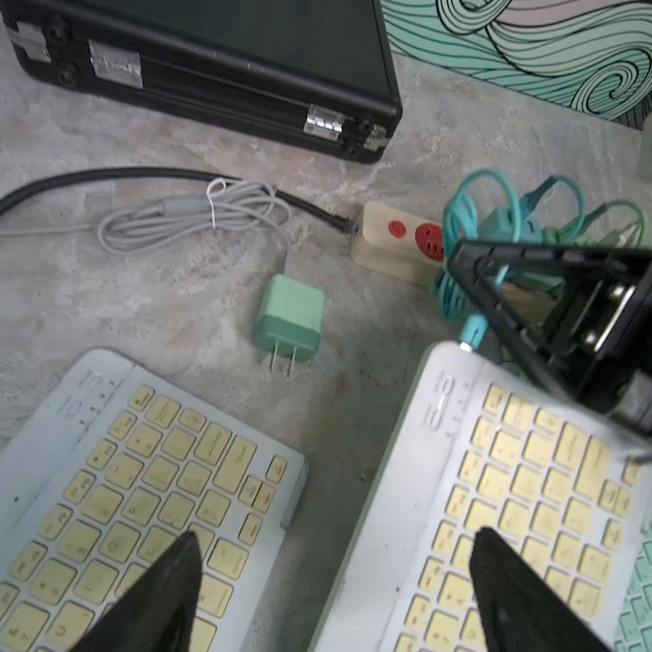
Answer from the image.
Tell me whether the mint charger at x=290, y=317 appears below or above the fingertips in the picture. In the picture, the mint charger at x=290, y=317 is above the fingertips.
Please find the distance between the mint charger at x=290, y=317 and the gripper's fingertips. About 161 mm straight-line.
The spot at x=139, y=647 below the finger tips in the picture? Yes.
